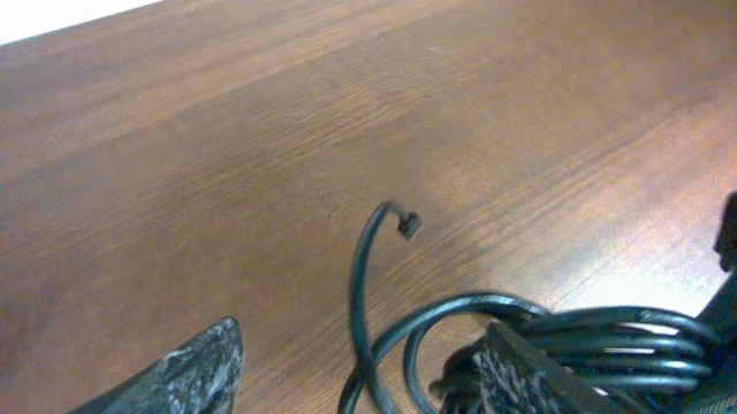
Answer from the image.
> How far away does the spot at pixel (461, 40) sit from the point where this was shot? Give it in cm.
44.7 centimeters.
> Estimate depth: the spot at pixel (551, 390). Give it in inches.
2.5 inches.
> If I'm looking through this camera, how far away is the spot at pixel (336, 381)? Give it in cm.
28.1 centimeters.
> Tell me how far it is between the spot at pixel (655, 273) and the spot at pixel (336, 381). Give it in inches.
12.5 inches.
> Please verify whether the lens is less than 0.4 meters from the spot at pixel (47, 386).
Yes.
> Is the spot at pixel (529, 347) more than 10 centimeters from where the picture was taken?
No.
